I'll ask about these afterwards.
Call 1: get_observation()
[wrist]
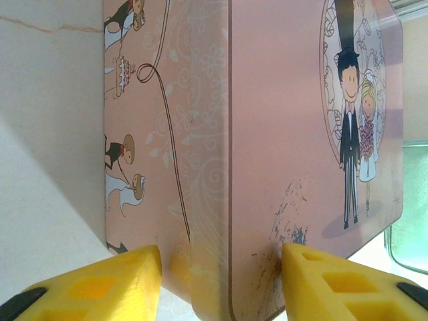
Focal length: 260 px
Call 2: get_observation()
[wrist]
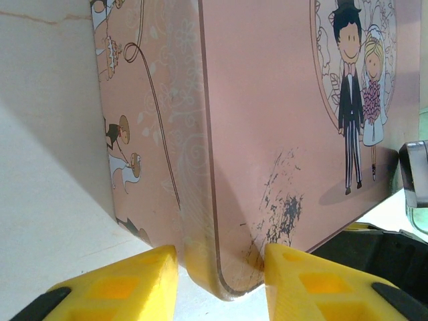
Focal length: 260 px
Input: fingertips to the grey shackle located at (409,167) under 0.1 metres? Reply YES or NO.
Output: NO
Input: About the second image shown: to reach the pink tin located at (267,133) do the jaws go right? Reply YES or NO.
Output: YES
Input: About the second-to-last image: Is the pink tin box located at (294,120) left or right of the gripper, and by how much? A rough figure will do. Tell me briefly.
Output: Should be 0.03 metres right.
